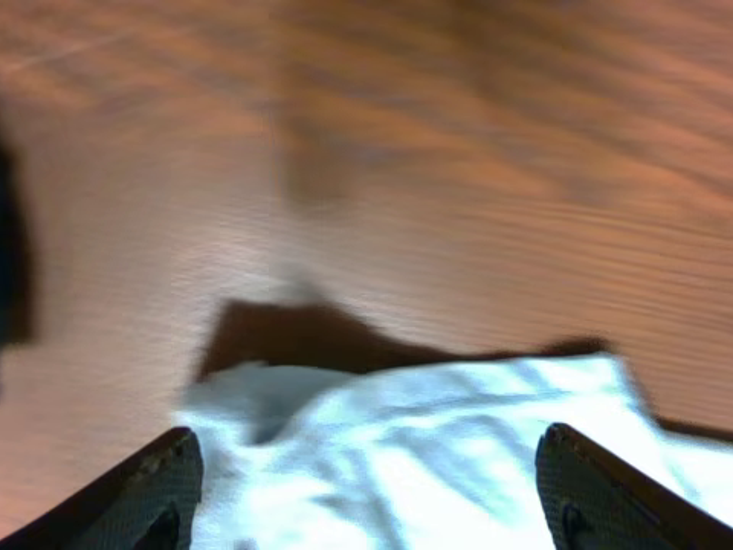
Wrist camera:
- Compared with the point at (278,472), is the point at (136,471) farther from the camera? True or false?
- false
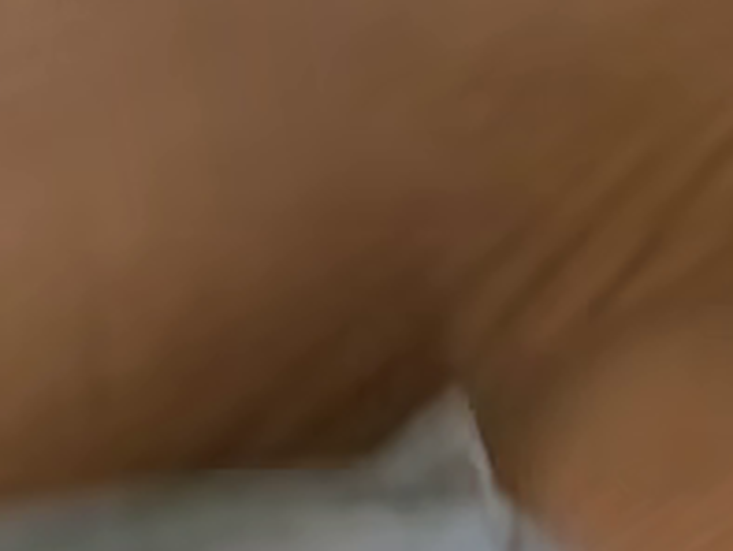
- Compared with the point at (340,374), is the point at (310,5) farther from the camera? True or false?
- true
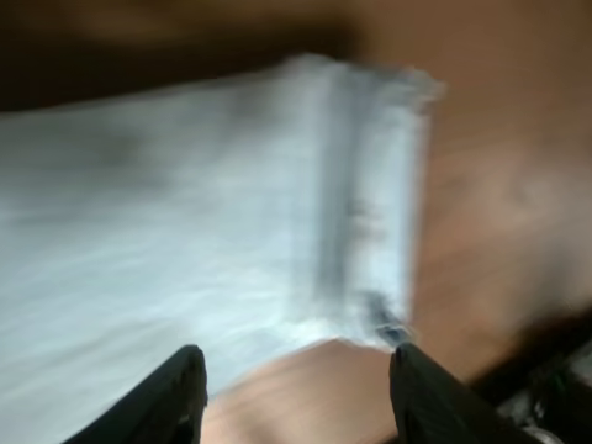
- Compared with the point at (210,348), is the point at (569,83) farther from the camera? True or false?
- true
